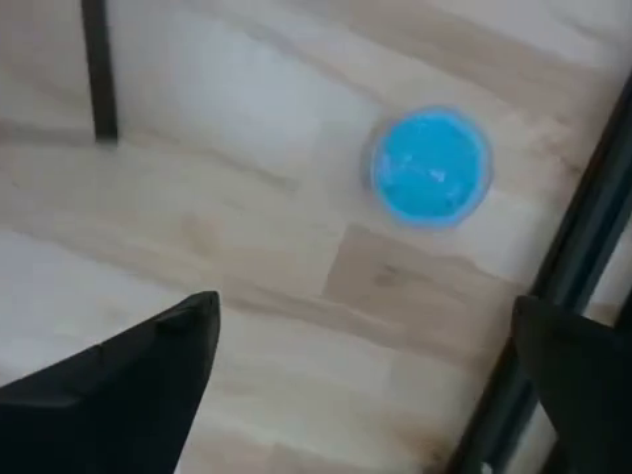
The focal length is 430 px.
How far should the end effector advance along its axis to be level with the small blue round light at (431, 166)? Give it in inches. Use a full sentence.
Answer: Along where the gripper points, the separation between its tips and the small blue round light at (431, 166) is 3.5 in.
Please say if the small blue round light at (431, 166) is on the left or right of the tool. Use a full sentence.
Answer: Relative to the gripper, the small blue round light at (431, 166) is on the right.
